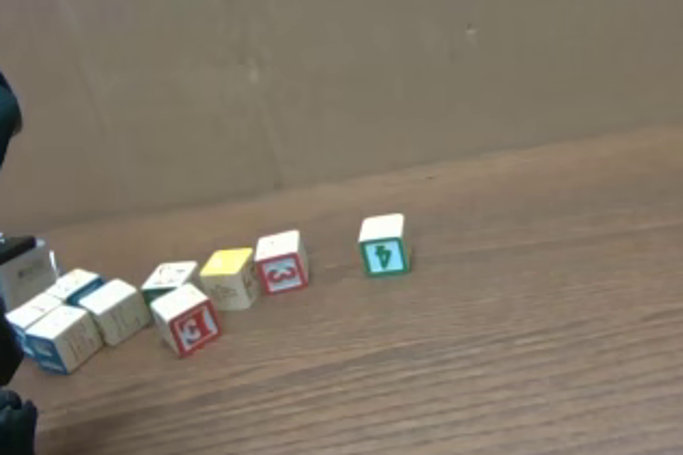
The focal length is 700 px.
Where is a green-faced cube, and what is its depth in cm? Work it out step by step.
Location: (384, 253)
Edges: (379, 216), (388, 275)
Span in the image = sqrt((388 - 379)^2 + (275 - 216)^2) = 60 px
Actual span: about 4.1 cm
Distance = focal length * actual span / span in the image = 700 * 4.1 / 60 = 47.8 cm
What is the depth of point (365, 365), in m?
0.40
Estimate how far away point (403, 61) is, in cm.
60.0
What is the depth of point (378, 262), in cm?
48.0
